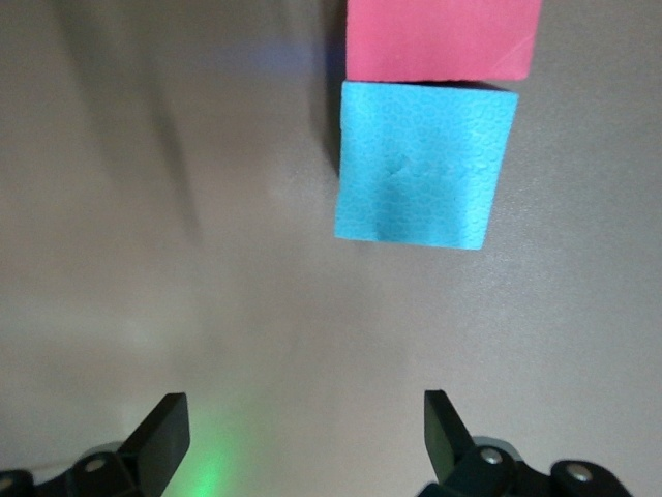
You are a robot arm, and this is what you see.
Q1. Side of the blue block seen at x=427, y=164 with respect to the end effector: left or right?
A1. right

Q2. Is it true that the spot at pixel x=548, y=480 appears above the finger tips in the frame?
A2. no

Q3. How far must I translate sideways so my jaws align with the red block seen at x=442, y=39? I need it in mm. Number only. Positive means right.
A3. 45

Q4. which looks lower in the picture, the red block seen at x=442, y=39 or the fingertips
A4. the fingertips

